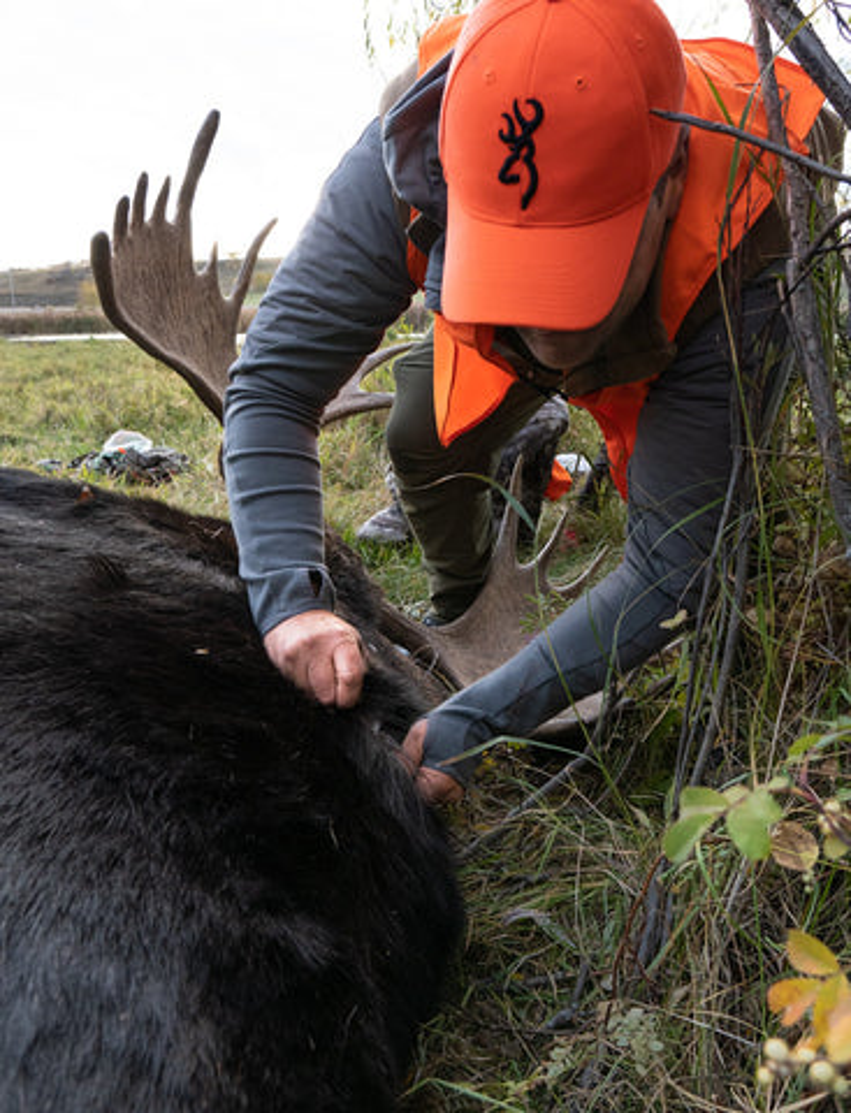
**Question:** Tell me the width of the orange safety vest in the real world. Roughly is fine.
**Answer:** 0.5m

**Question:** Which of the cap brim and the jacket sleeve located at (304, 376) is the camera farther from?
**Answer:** the jacket sleeve

